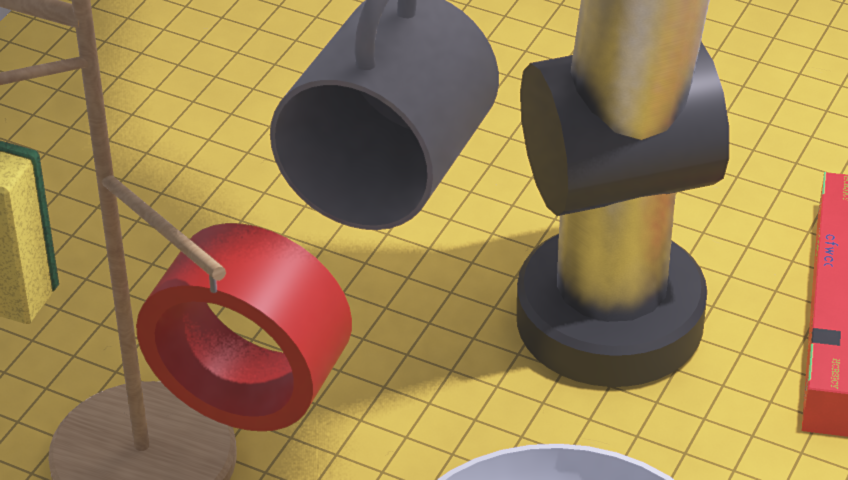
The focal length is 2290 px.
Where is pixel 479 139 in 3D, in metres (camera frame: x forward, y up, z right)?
(1.546, 0.068, 0.038)

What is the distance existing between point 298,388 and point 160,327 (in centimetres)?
7.9

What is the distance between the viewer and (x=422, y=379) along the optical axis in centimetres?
138.3

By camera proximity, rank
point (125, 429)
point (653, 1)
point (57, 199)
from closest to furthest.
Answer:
point (653, 1) → point (125, 429) → point (57, 199)

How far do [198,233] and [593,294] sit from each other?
30.3 cm

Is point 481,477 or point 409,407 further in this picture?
point 409,407

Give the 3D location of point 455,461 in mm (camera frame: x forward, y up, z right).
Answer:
(1334, -129, 18)

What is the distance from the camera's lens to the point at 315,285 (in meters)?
1.120

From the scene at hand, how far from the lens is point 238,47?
1.623 metres

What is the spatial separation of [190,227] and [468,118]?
0.349 m

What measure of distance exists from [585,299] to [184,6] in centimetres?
45.0

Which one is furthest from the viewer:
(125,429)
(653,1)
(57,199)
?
(57,199)

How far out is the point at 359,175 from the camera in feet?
4.010

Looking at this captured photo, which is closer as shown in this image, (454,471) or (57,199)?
(454,471)

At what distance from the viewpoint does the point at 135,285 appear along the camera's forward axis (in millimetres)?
1445

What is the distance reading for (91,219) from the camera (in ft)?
4.890

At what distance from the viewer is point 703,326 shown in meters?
1.396

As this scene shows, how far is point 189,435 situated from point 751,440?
32.9 cm

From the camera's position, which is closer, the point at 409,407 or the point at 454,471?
the point at 454,471

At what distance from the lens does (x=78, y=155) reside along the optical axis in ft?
5.045

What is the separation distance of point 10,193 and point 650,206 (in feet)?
1.371

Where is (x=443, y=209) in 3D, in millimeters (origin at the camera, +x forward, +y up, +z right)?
(1495, 20, 13)

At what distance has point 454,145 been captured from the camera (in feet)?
3.853
